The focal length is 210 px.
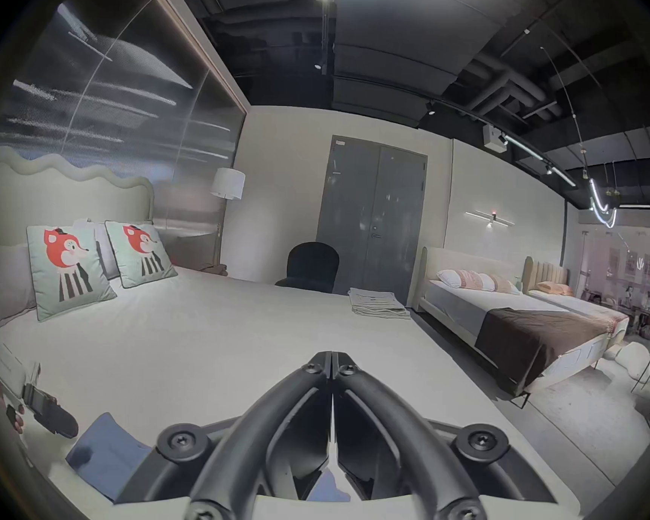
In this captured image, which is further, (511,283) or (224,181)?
(511,283)

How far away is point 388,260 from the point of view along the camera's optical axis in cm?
292.6

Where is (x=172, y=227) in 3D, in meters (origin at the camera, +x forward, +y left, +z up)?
(1.763, 1.506, 0.318)

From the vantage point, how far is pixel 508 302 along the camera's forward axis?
65.28 inches

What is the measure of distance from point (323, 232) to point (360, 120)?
1.768m

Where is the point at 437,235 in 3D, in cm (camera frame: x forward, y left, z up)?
(286.9, -165.9, 36.1)

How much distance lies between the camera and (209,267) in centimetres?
188.1

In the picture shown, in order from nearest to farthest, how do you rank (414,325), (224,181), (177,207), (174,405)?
(174,405) < (414,325) < (177,207) < (224,181)

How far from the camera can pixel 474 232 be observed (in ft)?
9.241

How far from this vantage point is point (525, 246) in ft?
9.275

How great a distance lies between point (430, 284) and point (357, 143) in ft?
7.150

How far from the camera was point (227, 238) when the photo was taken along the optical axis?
110.64 inches

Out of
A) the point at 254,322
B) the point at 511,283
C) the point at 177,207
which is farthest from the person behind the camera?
the point at 511,283

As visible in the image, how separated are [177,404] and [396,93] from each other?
3115 mm

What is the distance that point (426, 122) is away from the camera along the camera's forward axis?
8.777ft

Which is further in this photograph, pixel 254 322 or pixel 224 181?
pixel 224 181

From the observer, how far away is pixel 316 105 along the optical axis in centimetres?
265.7

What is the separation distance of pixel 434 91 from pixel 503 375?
2.912 meters

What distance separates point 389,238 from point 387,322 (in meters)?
2.097

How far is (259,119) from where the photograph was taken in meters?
2.684

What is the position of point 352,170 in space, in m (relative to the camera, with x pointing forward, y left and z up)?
(2.778, -0.372, 1.240)

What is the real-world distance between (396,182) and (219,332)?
9.454ft
